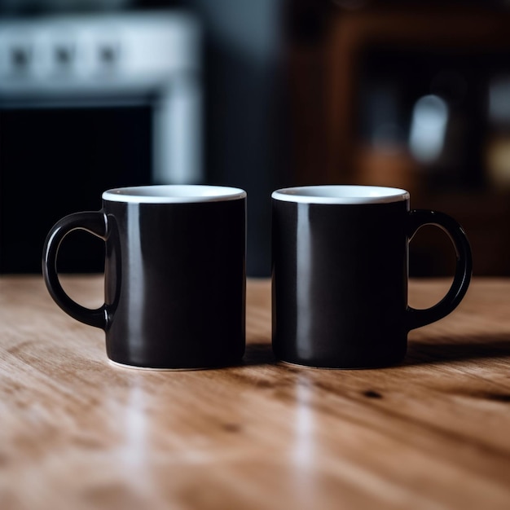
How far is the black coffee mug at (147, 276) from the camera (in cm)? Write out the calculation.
Endpoints: (43, 276), (245, 276)
Actual span ≈ 11.1 cm
Apparent span = 245 - 43 = 202 px
Focal length ≈ 1340 px
Distance = focal length × actual span / apparent span = 1340 × 11.1 / 202 = 73.6 cm
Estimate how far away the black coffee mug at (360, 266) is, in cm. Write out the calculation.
Endpoints: (271, 276), (471, 276)
Actual span ≈ 11.0 cm
Apparent span = 471 - 271 = 200 px
Distance = focal length × actual span / apparent span = 1340 × 11.0 / 200 = 73.7 cm
